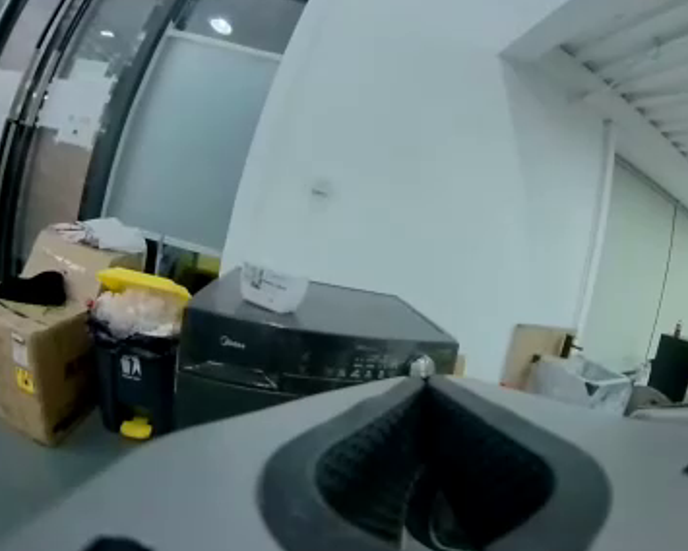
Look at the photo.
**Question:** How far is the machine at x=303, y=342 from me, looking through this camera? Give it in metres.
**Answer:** 0.578 m from the camera.

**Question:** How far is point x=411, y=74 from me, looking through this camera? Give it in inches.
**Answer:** It's 50.8 in away.

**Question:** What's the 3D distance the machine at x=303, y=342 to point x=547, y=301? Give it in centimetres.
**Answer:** About 177.4 cm, straight-line.

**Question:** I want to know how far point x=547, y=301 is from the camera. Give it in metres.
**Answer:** 1.645 m.

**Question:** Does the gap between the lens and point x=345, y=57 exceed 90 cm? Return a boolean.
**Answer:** true

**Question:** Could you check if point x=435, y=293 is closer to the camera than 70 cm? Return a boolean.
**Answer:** false

